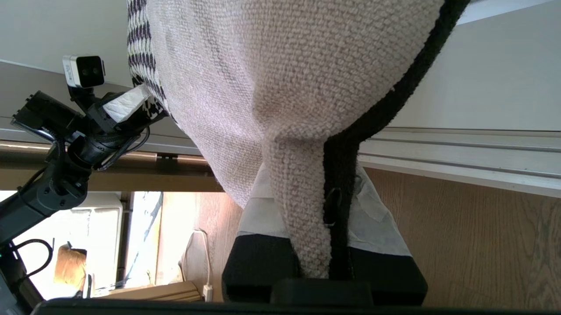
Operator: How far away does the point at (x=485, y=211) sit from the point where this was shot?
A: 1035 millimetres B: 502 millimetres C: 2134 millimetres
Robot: B
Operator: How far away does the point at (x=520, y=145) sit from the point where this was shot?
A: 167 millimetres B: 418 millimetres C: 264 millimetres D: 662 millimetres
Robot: B
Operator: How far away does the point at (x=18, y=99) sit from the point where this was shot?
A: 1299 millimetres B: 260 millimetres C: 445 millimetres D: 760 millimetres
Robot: C
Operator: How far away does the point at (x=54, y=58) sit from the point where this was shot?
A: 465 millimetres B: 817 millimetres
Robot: A
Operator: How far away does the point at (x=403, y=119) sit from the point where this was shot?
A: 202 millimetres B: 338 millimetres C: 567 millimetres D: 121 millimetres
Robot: C
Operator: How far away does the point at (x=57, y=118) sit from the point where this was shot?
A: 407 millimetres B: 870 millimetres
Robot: A
